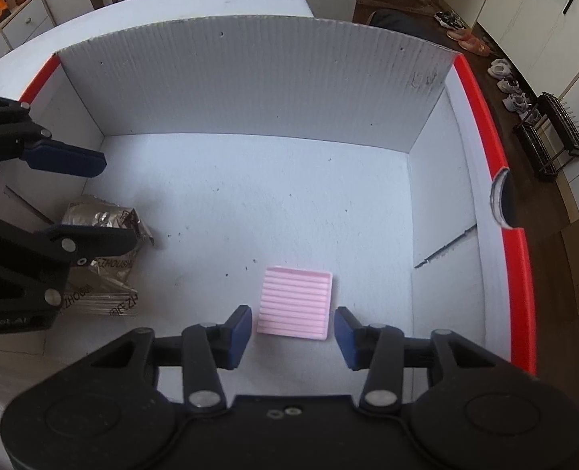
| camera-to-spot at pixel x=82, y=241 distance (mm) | 110 |
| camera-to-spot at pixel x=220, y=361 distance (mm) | 99 |
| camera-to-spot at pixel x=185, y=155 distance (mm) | 224 |
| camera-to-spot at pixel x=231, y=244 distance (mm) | 199 |
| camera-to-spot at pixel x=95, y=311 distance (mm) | 150 |
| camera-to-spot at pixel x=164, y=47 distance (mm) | 152 |
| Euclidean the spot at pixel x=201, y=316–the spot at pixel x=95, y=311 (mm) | 70 |
